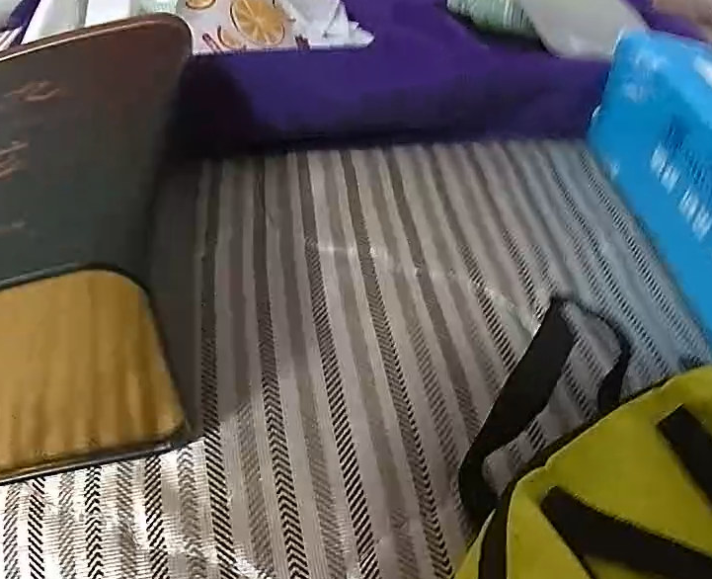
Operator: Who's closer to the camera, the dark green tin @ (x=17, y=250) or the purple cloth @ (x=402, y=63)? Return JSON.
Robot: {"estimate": "dark green tin"}
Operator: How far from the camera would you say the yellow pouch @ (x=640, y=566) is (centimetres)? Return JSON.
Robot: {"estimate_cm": 10.9}
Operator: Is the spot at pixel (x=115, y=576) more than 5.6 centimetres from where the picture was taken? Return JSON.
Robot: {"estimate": true}
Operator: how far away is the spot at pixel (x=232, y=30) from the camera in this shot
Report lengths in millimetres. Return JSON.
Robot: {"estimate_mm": 231}
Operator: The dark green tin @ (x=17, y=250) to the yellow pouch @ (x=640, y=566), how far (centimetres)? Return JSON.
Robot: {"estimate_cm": 14.0}
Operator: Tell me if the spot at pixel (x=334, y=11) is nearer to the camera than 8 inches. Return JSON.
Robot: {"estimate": false}
